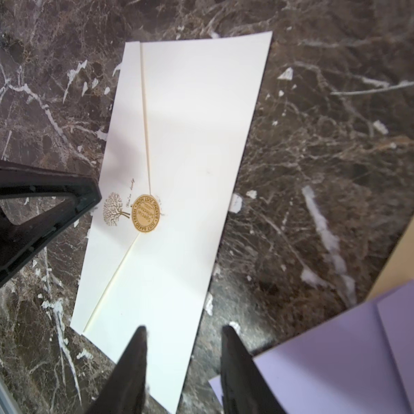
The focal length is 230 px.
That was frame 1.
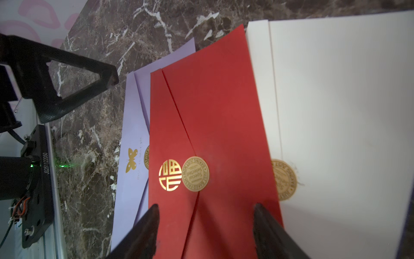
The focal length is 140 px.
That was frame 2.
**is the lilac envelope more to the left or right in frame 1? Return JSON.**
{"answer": "right"}

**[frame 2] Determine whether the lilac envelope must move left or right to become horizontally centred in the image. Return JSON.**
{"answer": "right"}

